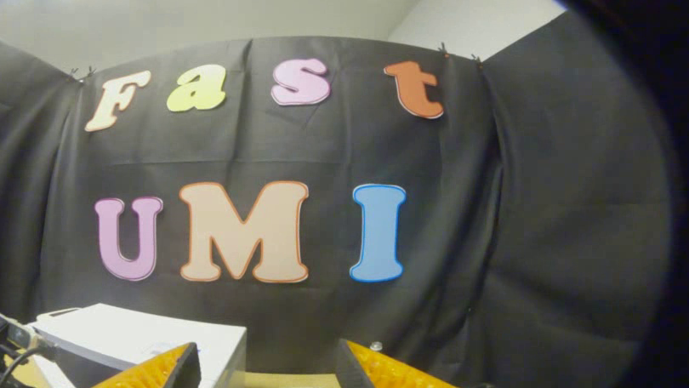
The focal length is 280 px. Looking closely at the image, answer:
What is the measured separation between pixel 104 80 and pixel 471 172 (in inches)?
58.32

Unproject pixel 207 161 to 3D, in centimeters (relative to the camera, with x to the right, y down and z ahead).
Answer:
(-39.7, -12.1, 73.0)

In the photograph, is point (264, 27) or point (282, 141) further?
point (264, 27)

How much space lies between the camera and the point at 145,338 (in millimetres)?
342

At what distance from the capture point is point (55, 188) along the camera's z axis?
61.0cm

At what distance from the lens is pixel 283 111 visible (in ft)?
2.631

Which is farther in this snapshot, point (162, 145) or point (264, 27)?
point (264, 27)

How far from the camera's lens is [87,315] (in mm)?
348

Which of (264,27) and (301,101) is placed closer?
(301,101)

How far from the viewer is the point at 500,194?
2.765ft

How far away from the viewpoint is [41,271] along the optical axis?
0.510 m

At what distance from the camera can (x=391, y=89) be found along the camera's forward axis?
88.0cm

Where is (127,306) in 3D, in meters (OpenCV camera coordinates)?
(-0.672, 0.399, 0.589)

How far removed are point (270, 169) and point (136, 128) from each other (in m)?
0.519

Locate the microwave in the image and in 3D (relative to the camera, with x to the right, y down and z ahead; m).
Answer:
(163,344), at (-0.308, 0.304, 0.336)

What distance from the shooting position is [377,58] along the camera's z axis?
91.3cm

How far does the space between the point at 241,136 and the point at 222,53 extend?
17.17 inches

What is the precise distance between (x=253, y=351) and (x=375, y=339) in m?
0.376
